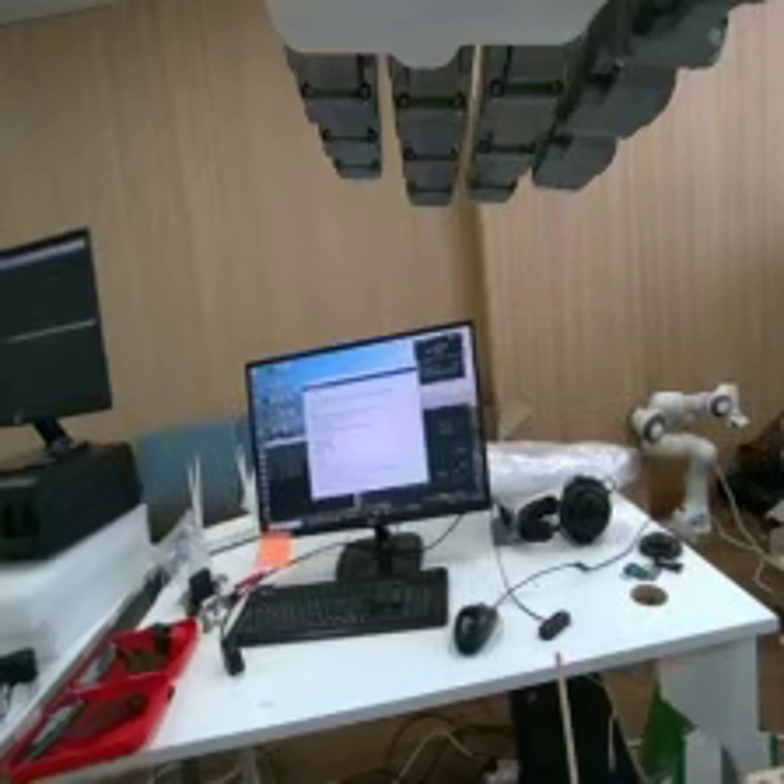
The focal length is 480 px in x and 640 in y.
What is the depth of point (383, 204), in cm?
270.4
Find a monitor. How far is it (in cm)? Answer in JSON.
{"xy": [369, 428], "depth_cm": 110.1}
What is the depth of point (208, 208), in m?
2.672
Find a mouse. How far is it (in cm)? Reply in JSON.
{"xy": [474, 628], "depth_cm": 81.1}
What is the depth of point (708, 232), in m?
2.625
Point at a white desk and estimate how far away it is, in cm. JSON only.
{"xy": [523, 603], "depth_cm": 90.0}
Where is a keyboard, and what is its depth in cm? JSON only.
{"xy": [344, 607], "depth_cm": 96.3}
